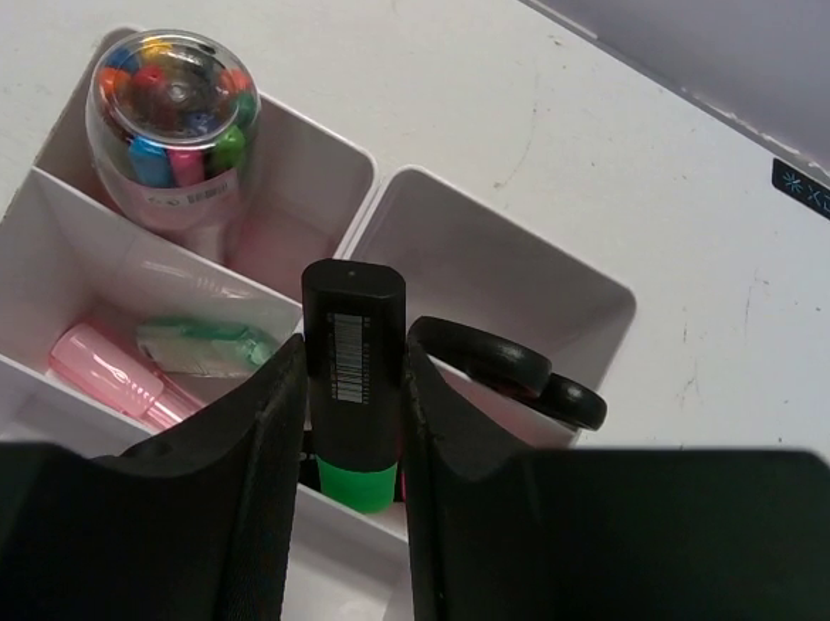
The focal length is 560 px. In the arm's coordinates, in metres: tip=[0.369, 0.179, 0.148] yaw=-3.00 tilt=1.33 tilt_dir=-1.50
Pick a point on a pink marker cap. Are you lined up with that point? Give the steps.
Pink marker cap: at (85, 357)
Spot straight below the gripper: (354, 350)
Gap right in the image: about -0.092 m
Gap up in the image: about 0.025 m
Image right, in the arm's axes = (cos(yaw), sin(yaw)) = (cos(-3.00), sin(-3.00)) = (-0.990, -0.141)
Image up, in the arm's axes = (-sin(yaw), cos(yaw)) = (0.141, -0.990)
Move = gap right * image right + gap up * image up = -0.092 * (-0.990, -0.141) + 0.025 * (0.141, -0.990) = (0.095, -0.012) m
Target = tip + move = (0.369, 0.179) + (0.095, -0.012) = (0.464, 0.167) m
Length of the move = sqrt(0.095^2 + (-0.012)^2) = 0.096 m
Lined up (within 0.02 m)? 0.096 >= 0.02, so no
